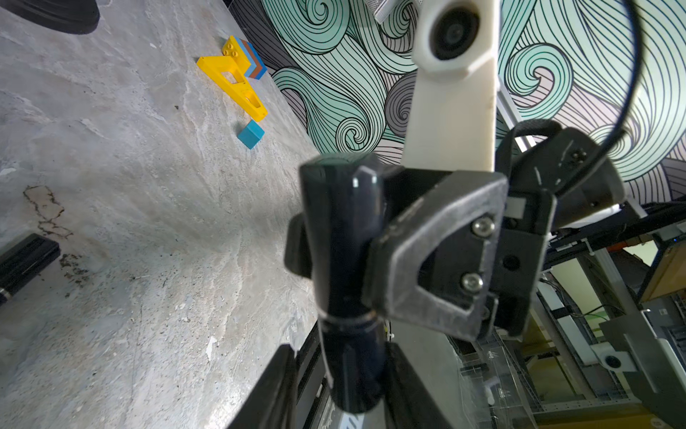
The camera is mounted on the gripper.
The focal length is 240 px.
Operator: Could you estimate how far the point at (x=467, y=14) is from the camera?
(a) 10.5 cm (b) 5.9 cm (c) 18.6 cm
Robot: a
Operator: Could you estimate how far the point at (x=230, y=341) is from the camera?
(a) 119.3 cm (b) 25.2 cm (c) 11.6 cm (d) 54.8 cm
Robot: b
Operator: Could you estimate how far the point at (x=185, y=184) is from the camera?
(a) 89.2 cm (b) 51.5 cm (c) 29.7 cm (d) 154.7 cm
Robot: c
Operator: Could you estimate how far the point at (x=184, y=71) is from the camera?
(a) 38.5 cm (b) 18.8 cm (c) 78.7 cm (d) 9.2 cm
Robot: a
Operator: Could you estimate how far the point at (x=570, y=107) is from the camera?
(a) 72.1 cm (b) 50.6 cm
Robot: b
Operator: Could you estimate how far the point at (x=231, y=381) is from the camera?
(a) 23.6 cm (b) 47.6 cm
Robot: a
